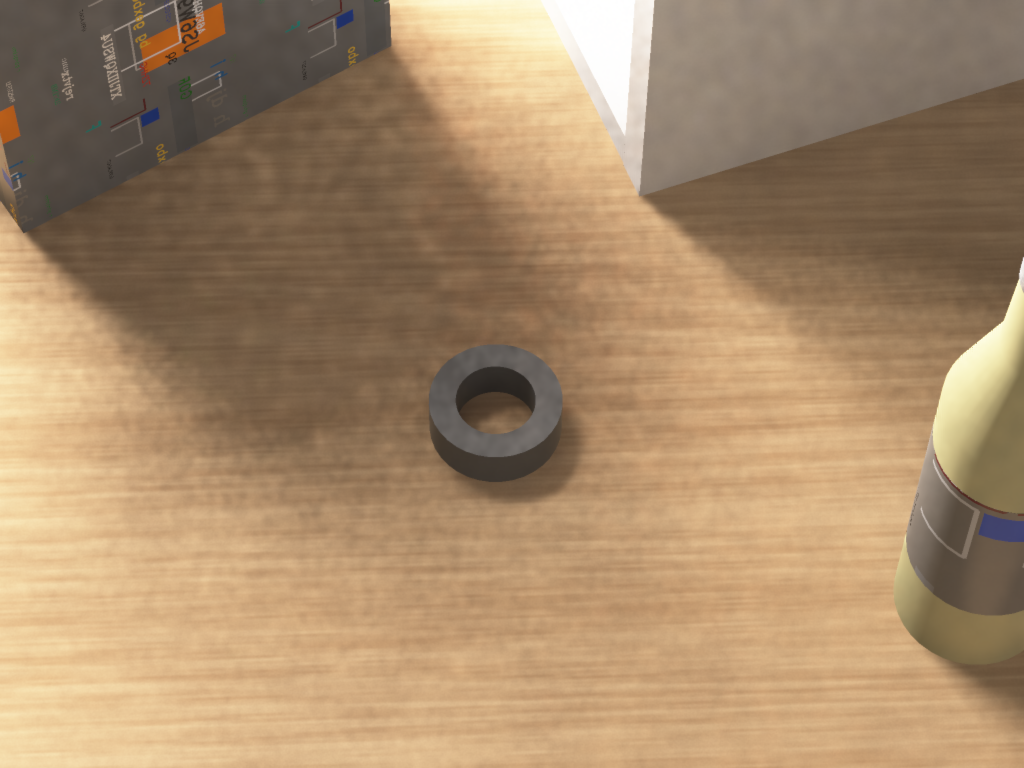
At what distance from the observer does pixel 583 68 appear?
4.017 feet

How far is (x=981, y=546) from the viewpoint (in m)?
1.006

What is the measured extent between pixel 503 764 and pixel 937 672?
0.171 m

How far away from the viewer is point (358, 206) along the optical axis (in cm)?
119.5

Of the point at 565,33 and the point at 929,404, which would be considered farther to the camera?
the point at 565,33

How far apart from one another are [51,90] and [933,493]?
0.389 meters

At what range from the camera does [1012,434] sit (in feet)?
3.128

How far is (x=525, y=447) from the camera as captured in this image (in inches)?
43.62

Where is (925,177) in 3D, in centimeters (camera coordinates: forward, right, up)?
(120.6, 17.7, 8.9)

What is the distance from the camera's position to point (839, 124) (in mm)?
1211

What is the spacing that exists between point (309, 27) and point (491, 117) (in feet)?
0.291

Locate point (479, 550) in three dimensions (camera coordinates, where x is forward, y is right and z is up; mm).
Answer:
(1104, -13, -65)

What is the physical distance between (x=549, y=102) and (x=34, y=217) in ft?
0.748

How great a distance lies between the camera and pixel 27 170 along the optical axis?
45.48 inches

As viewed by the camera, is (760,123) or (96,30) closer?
(96,30)

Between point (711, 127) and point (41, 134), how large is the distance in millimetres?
277

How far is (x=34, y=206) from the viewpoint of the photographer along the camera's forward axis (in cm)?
117.6

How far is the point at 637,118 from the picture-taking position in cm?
116.5

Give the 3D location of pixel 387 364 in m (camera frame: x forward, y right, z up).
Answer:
(1.152, -0.051, 0.008)

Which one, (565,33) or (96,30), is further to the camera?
(565,33)

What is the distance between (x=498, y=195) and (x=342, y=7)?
10.4 centimetres
